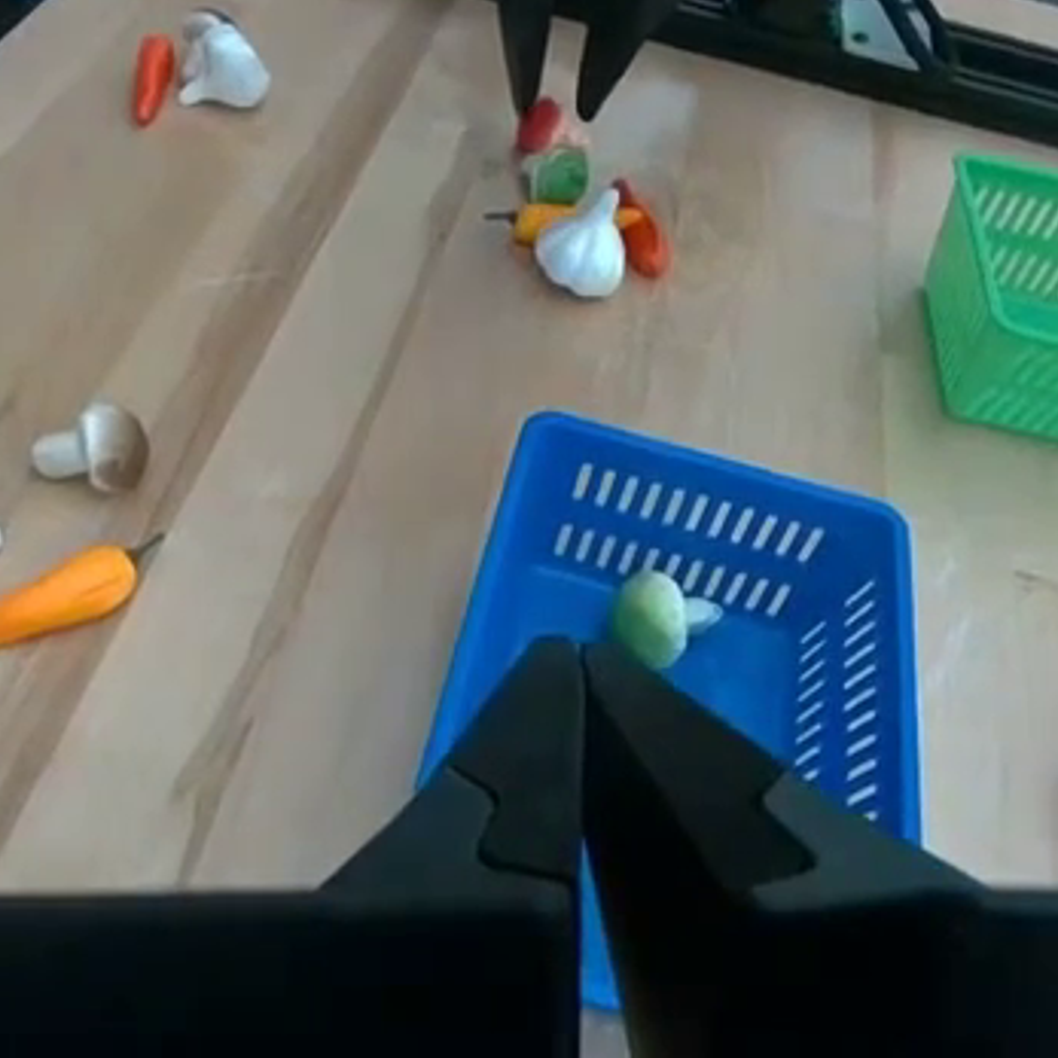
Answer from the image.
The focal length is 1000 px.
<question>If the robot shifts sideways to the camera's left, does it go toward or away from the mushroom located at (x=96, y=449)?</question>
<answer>Toward</answer>
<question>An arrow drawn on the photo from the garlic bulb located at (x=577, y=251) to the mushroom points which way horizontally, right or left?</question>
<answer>Left</answer>
